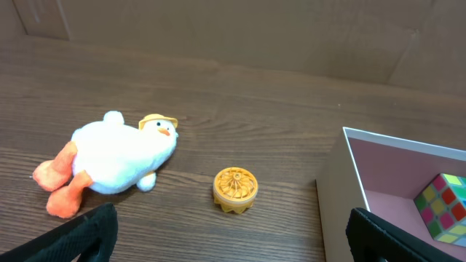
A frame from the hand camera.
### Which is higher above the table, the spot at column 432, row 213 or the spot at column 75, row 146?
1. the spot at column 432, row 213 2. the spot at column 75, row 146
2.

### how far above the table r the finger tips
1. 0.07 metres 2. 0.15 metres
2.

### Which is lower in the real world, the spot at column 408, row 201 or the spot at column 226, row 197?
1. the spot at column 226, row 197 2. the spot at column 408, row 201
2.

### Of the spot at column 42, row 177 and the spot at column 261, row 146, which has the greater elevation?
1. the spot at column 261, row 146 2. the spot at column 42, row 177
2.

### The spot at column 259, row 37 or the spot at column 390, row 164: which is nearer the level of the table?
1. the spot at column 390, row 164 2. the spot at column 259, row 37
1.

